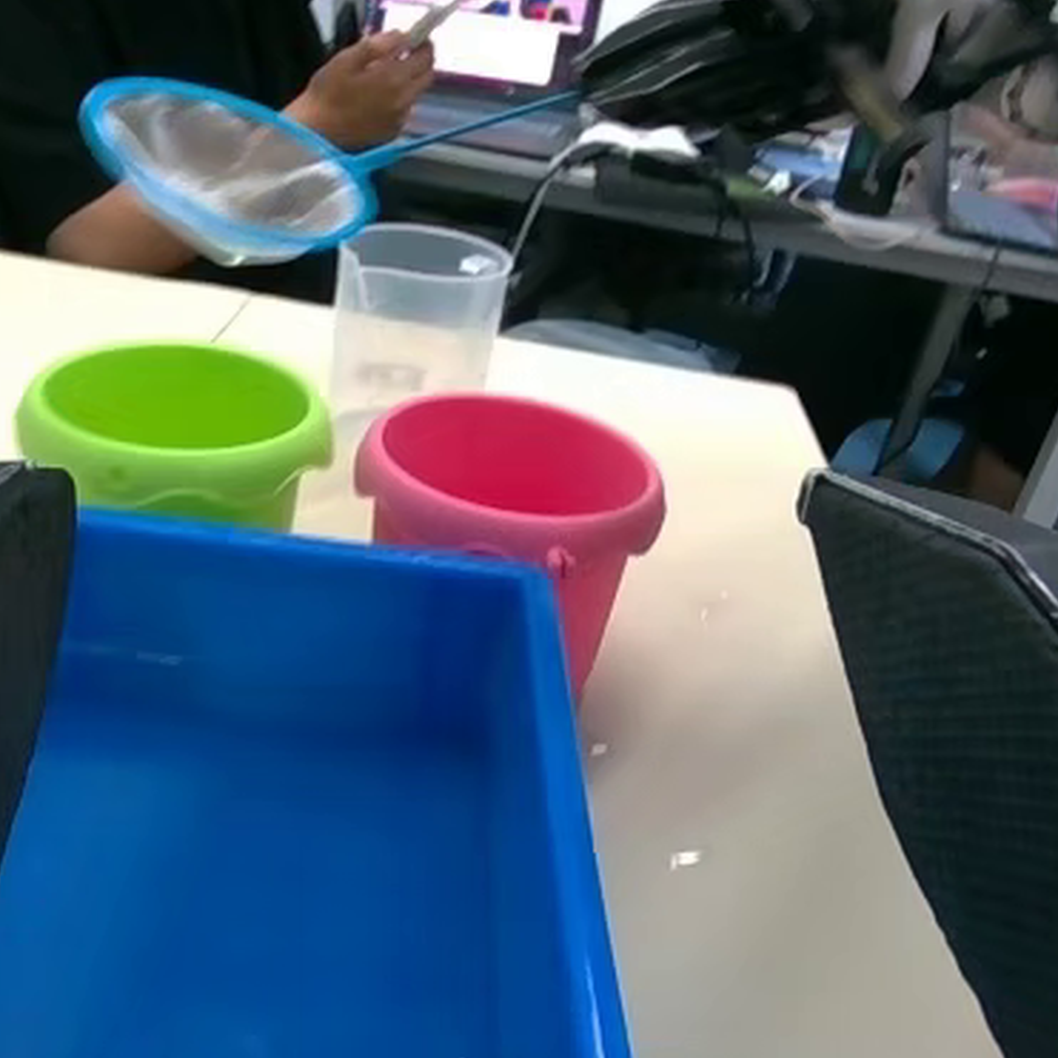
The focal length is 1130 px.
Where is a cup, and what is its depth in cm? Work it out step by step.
Pixel: (420, 292)
Edges: (334, 330), (493, 342)
Size in the image = sqrt((493 - 334)**2 + (342 - 330)**2) = 159 px
True size ~ 9.0 cm
Depth = focal length * true size / size in the image = 1130 * 9.0 / 159 = 64.0 cm
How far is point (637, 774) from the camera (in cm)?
41.3
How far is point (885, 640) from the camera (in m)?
0.088
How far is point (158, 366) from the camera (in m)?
0.481
